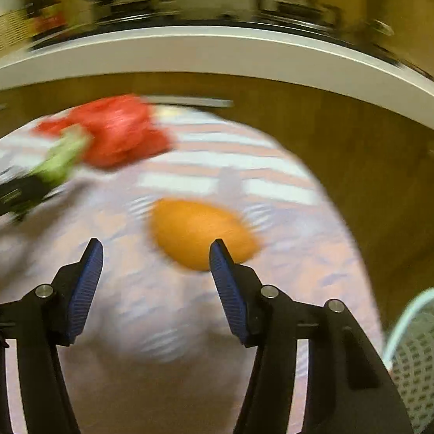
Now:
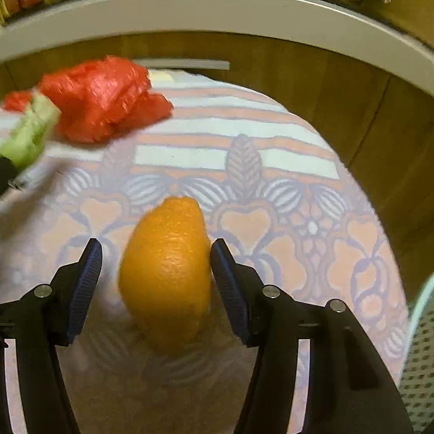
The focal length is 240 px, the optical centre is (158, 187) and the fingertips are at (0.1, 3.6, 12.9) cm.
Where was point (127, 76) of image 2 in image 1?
[138, 112]
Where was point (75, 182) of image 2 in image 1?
[90, 198]
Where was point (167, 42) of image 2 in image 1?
[177, 80]
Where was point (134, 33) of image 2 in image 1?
[148, 71]
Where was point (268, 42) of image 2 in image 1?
[269, 84]
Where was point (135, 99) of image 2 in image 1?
[143, 133]
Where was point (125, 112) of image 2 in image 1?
[134, 143]
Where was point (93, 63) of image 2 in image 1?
[111, 99]
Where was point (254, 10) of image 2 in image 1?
[255, 54]
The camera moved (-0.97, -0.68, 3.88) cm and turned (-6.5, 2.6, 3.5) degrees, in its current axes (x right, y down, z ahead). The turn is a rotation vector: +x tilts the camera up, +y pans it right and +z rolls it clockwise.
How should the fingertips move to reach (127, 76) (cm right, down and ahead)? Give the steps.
Same point in image 1: (138, 112)
Lens distortion: too large to triangulate
Depth ≈ 17.9 cm
Right of the camera ≈ -2.5 cm
Down from the camera ≈ -9.1 cm
From the fingertips = (right, down, depth) - fingertips = (-2.5, -9.1, 17.9) - (0.1, 3.6, 12.9) = (-2.6, -12.7, 5.0) cm
Between the fingers? no
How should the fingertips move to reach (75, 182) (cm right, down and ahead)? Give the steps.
Same point in image 1: (90, 198)
Lens distortion: small
With the camera's turn undone = (90, 198) rotated by (6.5, -2.6, -3.5) degrees = (78, 175)
Disparity in y = 175 - 182 = -7 px, too small to triangulate
Depth ≈ 18.6 cm
Right of the camera ≈ -6.7 cm
Down from the camera ≈ -0.4 cm
From the fingertips = (right, down, depth) - fingertips = (-6.7, -0.4, 18.6) - (0.1, 3.6, 12.9) = (-6.8, -4.0, 5.7) cm
Between the fingers? no
